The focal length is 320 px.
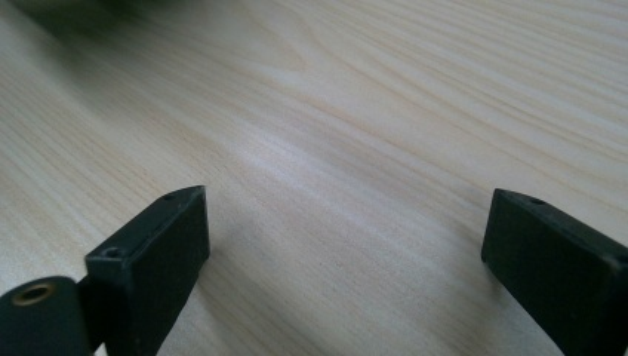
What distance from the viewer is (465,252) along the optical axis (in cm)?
10.1

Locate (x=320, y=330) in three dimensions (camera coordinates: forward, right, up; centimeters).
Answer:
(9.1, 0.2, -4.3)

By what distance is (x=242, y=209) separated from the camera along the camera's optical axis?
0.354 feet

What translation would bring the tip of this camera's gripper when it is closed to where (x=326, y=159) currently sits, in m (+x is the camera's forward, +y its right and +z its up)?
(0.005, -0.004, 0.013)

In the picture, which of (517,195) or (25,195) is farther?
(25,195)

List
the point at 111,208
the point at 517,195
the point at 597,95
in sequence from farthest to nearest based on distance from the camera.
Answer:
the point at 597,95 → the point at 111,208 → the point at 517,195

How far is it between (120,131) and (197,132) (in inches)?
1.18

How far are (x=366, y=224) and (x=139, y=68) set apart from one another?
0.382 feet

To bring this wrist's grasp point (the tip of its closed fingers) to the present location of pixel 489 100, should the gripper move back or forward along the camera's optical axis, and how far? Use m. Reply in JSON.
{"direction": "forward", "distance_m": 0.018}

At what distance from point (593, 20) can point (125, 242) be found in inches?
8.36

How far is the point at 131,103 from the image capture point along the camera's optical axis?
130 millimetres

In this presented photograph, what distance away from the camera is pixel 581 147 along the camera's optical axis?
4.70 inches

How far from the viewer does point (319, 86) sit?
0.439 feet

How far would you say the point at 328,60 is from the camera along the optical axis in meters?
0.14

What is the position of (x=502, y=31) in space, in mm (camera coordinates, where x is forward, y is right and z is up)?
(150, 89, 69)

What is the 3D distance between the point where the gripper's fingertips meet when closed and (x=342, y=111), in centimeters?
3.6

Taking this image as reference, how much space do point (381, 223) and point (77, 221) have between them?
10.0 centimetres

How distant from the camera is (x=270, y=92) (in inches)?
5.21

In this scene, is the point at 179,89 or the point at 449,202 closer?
the point at 449,202

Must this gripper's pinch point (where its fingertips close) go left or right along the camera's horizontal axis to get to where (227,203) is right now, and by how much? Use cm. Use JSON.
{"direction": "left", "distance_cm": 3.8}

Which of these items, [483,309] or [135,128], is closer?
[483,309]

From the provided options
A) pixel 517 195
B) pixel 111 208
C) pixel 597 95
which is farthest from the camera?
pixel 597 95

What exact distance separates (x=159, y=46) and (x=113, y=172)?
0.07m

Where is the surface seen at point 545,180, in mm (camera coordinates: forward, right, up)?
(113, 82, -1)

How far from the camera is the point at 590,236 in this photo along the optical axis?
0.205 ft

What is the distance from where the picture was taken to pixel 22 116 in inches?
4.97

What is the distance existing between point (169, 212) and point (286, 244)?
0.143 feet
